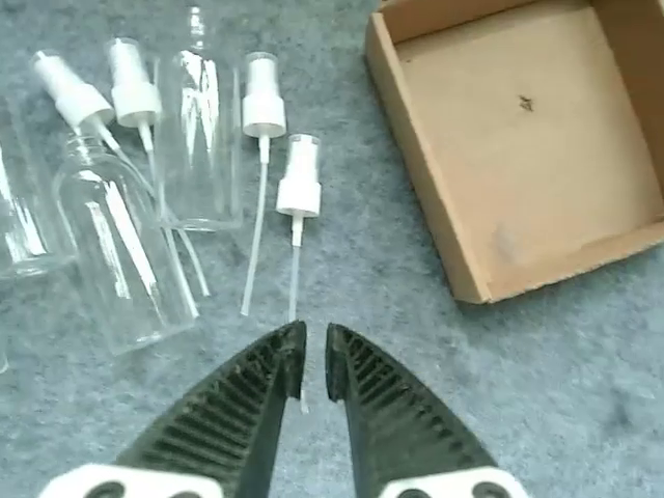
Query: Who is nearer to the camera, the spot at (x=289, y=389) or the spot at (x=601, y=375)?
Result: The spot at (x=289, y=389).
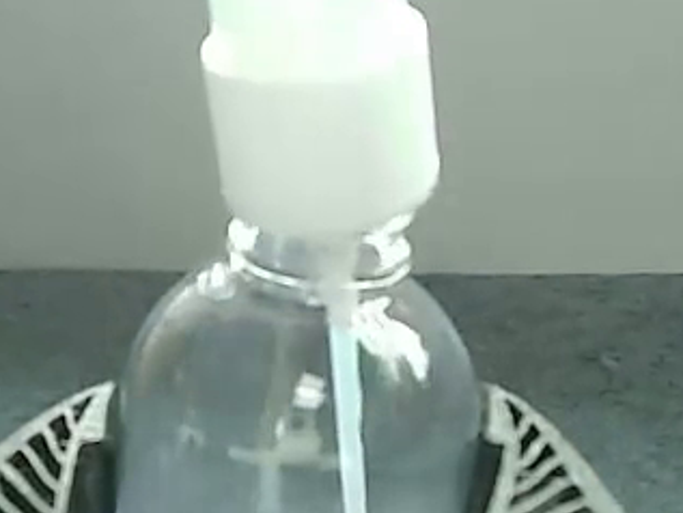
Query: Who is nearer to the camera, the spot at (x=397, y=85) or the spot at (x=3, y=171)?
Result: The spot at (x=397, y=85).
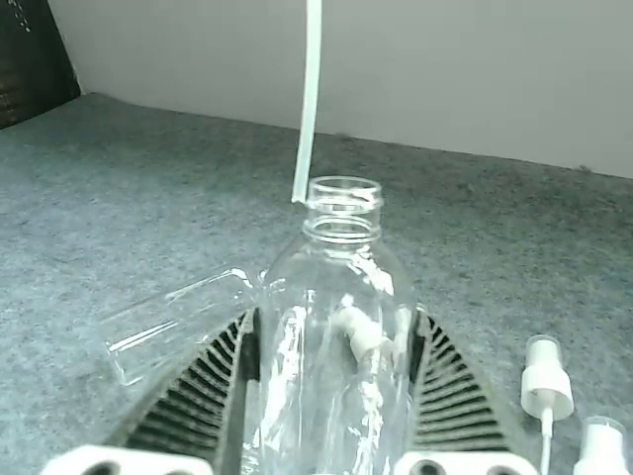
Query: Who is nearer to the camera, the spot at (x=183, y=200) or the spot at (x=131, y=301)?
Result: The spot at (x=131, y=301).
